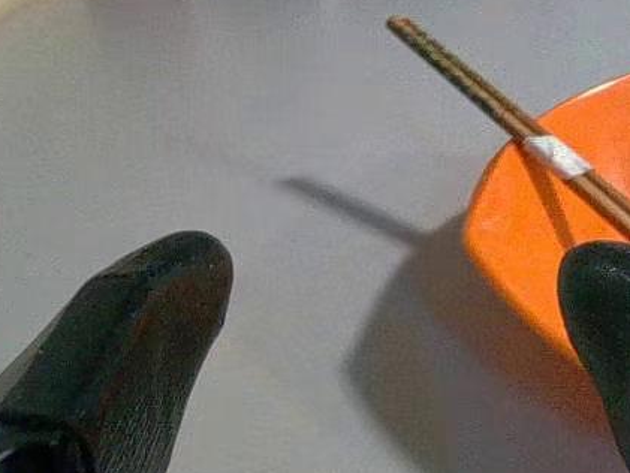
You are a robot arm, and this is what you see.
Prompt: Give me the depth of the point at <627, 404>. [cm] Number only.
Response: 8.1

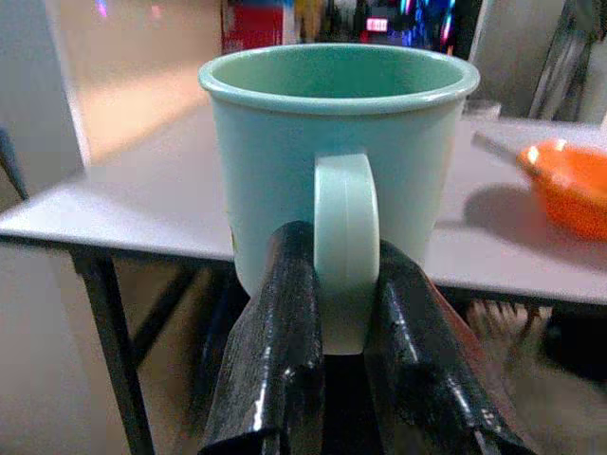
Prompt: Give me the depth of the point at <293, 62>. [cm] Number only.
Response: 14.7

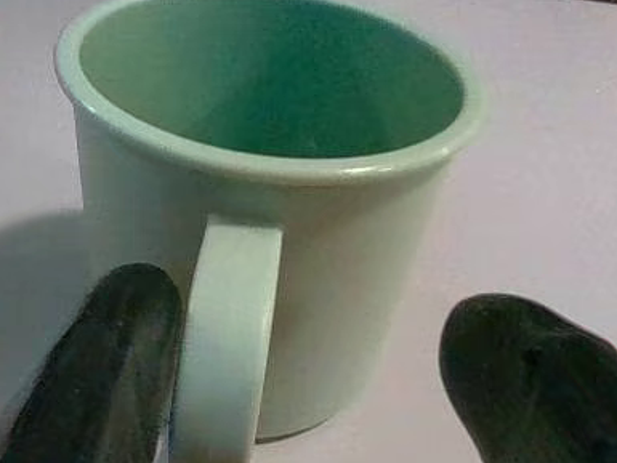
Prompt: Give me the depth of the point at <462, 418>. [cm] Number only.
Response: 9.6

